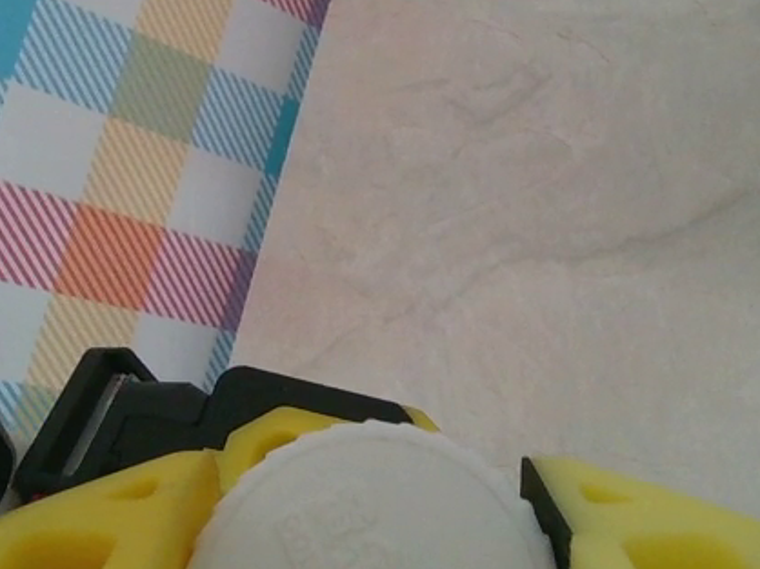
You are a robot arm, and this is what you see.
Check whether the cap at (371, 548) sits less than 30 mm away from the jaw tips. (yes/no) yes
